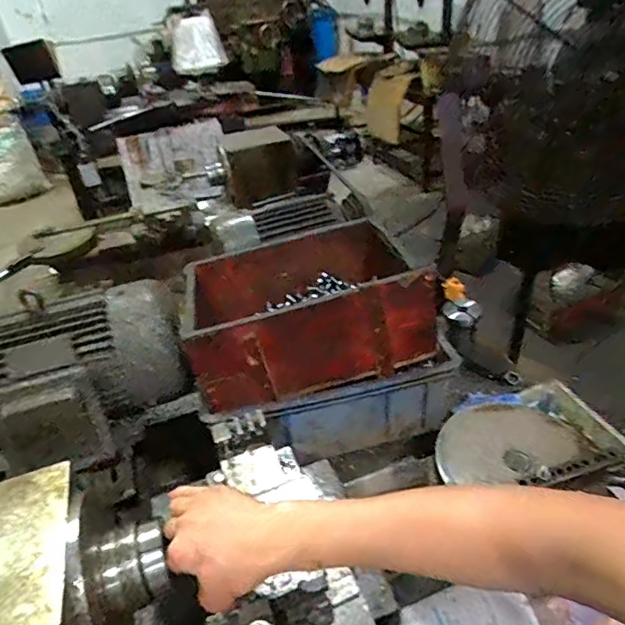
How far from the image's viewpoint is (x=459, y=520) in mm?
343

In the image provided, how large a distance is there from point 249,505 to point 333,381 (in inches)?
13.90

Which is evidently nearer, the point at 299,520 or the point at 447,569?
the point at 447,569

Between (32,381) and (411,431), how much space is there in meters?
0.575

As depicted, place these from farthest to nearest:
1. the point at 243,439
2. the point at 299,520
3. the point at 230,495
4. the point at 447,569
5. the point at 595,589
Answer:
the point at 243,439, the point at 230,495, the point at 299,520, the point at 447,569, the point at 595,589

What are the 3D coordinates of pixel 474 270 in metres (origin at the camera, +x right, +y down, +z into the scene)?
(0.875, -0.226, 2.674)

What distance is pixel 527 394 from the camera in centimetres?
81.3

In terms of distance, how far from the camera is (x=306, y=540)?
37.7 cm

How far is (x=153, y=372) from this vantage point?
717 mm

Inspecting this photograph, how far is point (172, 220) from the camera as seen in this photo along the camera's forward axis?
1.205 metres

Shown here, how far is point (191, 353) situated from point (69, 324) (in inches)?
6.82

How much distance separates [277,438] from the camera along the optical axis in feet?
2.531

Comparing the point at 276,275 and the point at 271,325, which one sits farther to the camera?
the point at 276,275

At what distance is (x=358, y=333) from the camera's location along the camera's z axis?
703 millimetres

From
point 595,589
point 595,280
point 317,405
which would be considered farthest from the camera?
point 595,280

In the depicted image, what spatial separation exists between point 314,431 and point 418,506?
43.8 cm

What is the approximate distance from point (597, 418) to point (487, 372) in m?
0.188

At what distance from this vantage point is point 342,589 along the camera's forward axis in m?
0.446

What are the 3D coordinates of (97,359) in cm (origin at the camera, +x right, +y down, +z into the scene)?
(-29.8, 6.5, 68.6)

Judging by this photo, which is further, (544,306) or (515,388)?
(544,306)

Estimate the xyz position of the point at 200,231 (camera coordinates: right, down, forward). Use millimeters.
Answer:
(-286, -206, 1262)

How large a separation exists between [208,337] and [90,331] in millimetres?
166

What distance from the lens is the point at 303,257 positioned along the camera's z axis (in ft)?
2.908
